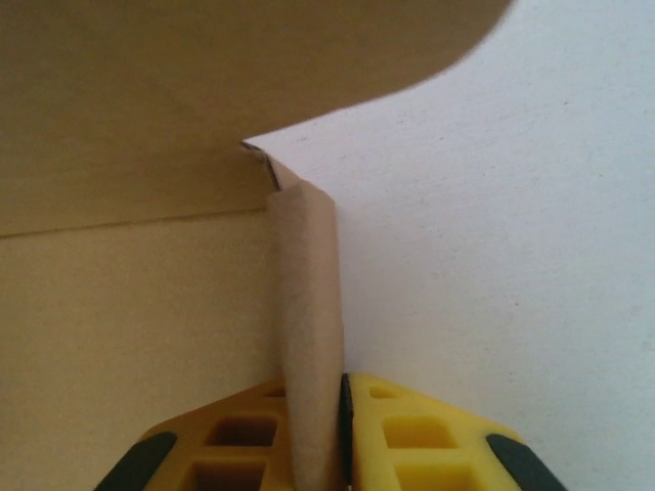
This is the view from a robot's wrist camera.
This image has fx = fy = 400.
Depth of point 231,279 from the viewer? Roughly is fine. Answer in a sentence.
It's roughly 4 in from the lens.

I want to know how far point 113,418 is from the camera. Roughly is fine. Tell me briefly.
Roughly 4 in from the viewpoint.

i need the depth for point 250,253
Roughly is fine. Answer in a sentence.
The camera is 4 in from point 250,253.

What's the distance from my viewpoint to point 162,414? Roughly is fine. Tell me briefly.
Estimated at 4 in.

